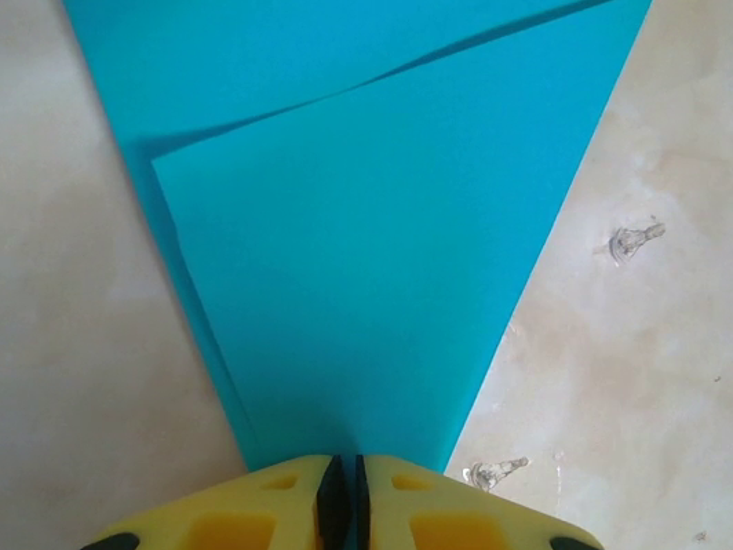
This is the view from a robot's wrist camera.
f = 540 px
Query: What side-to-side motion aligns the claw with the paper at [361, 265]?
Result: 0.1 inches to the right
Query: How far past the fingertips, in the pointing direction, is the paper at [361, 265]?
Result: 0.5 inches
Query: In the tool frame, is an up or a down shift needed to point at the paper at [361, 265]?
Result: up
